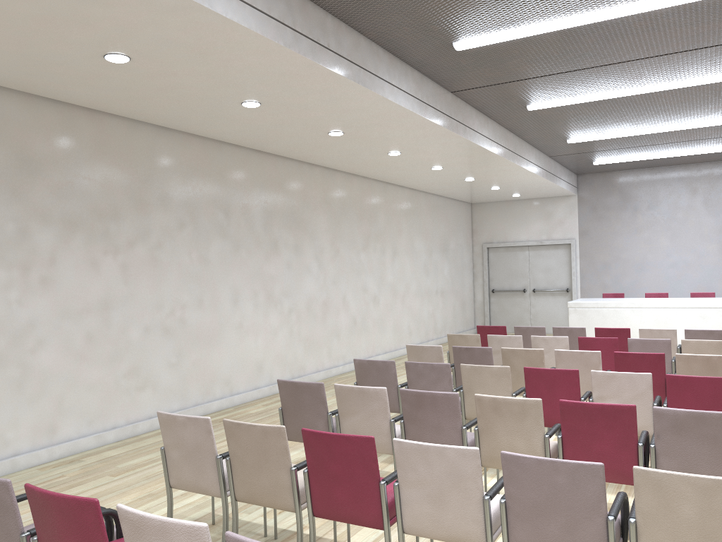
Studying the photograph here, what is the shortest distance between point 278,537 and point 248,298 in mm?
4891

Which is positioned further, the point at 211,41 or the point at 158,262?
the point at 158,262

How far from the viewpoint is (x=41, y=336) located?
6004 mm

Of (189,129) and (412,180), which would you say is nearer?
(189,129)

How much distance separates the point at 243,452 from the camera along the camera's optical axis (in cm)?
361

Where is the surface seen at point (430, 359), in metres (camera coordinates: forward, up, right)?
(7.01, -0.99, 0.78)

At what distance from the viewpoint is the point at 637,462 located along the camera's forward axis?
149 inches

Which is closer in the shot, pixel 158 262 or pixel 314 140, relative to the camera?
pixel 158 262

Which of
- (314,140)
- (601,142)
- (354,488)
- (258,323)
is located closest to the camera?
(354,488)

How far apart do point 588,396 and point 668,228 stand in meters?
10.9

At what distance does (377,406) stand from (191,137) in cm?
475

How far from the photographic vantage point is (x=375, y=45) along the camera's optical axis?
6230 millimetres

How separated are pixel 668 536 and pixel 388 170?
8917 mm

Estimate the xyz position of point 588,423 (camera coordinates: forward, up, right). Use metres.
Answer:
(3.85, -0.93, 1.40)

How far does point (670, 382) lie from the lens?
4.72 metres

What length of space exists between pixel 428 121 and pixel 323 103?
150cm

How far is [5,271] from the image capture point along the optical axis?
18.7 ft

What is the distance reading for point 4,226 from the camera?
571cm

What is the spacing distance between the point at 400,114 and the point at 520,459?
5.05m

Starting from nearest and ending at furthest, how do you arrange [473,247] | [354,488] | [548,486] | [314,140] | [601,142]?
[548,486] → [354,488] → [314,140] → [601,142] → [473,247]

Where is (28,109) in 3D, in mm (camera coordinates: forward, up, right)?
(5943, 1544, -3160)

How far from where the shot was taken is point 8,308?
5727 mm

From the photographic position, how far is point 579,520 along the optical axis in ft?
8.92
